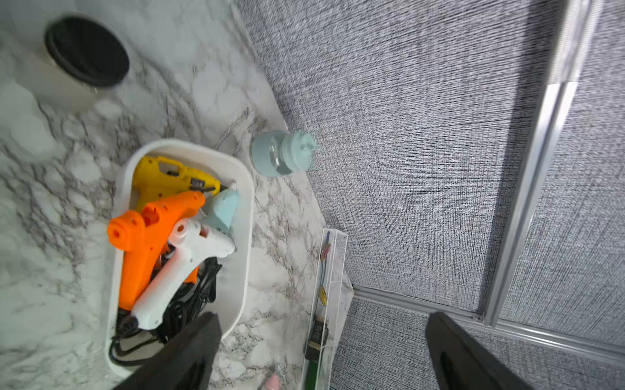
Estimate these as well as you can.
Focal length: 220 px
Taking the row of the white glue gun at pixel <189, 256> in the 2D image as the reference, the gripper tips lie below it.
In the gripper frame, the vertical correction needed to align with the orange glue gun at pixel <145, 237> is 35mm down.
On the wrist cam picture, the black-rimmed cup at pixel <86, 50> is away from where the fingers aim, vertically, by 107mm up.
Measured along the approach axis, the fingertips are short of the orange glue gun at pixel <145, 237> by 107mm.
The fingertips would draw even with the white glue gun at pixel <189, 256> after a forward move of 128mm.
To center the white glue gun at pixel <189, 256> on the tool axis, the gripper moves 145mm left and 76mm down.
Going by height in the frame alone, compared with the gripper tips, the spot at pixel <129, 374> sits lower.
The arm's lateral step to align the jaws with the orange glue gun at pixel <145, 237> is 165mm left.
